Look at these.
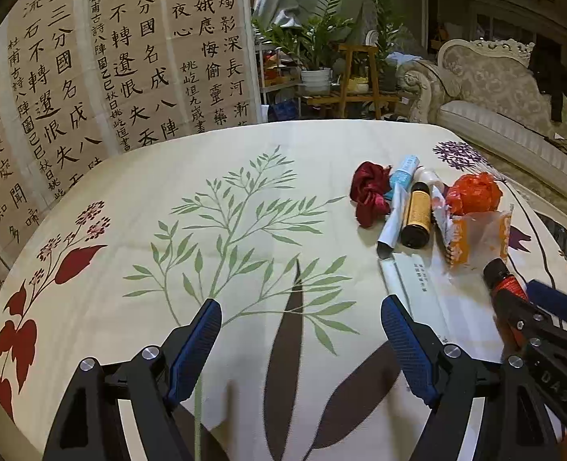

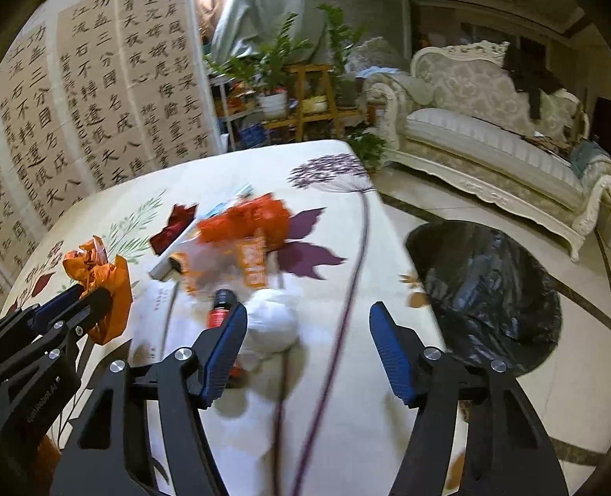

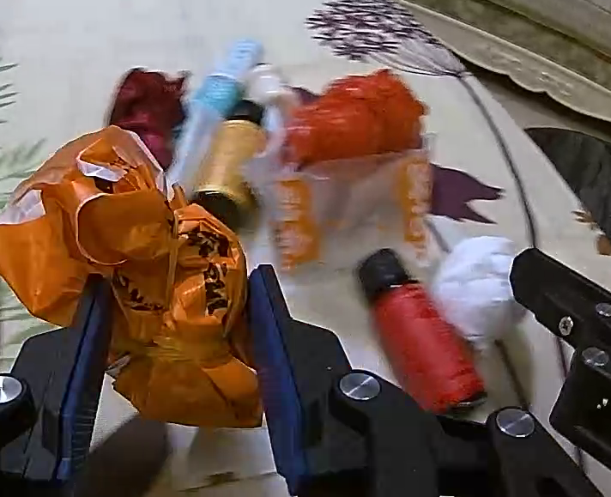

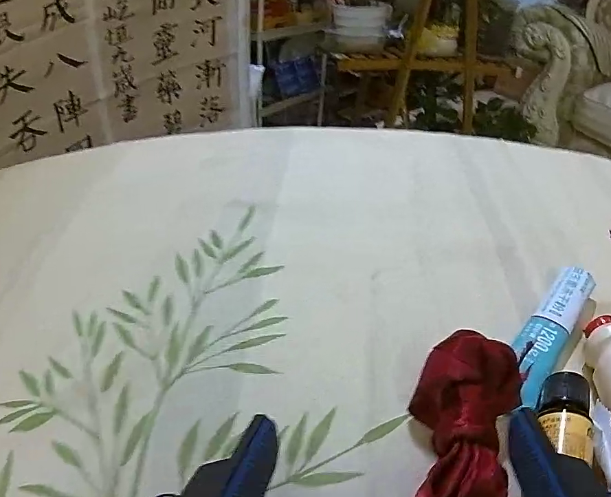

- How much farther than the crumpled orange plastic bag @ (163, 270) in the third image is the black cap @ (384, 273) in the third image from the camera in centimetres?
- 9.1 cm.
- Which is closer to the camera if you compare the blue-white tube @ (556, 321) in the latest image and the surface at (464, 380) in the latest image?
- The surface at (464, 380) in the latest image.
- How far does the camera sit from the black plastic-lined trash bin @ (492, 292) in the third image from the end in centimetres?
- 29.6 cm.
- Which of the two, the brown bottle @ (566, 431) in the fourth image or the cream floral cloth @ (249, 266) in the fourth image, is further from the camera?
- The cream floral cloth.
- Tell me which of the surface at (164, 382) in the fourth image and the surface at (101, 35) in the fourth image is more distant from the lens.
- The surface at (101, 35) in the fourth image.
